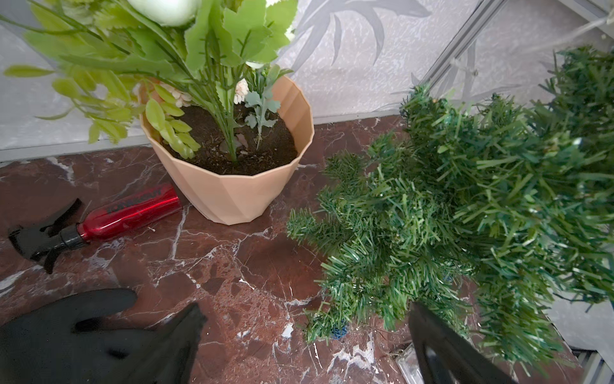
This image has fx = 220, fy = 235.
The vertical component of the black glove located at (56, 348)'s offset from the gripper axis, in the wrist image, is sixteen centimetres down.
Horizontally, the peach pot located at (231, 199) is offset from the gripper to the left.
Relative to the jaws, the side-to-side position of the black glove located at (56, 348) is twenty-seven centimetres to the left.
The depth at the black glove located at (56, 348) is twenty-three centimetres.
